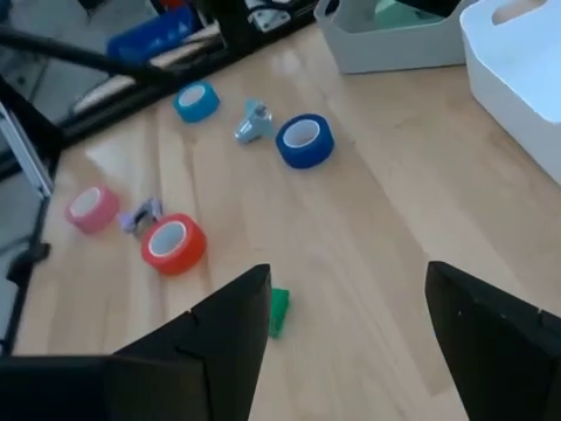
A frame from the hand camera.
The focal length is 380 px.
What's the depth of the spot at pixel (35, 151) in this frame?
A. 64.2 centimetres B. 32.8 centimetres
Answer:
A
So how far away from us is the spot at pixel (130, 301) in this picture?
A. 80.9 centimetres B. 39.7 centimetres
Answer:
B
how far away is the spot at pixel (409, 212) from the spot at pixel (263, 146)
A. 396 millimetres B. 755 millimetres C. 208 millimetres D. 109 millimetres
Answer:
C
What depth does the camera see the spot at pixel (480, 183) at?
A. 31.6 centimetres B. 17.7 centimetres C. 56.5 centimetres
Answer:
A
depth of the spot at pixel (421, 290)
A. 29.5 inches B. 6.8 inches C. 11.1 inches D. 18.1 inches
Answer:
C
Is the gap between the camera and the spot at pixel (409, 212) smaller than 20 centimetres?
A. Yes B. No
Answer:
B
